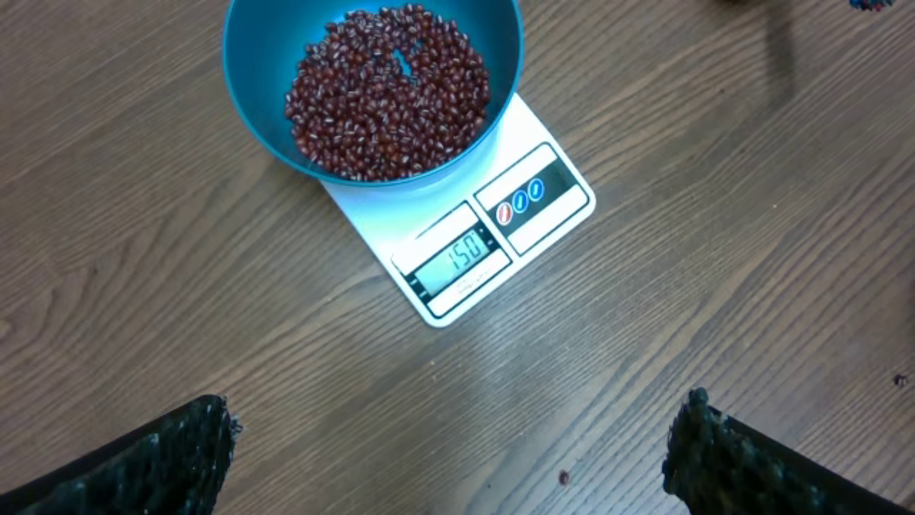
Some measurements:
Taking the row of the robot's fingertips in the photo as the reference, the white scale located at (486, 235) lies above it.
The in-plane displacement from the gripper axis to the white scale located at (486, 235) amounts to 19mm to the right and 59mm down.
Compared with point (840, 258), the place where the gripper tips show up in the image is lower.
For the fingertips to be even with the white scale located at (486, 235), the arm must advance 234mm.
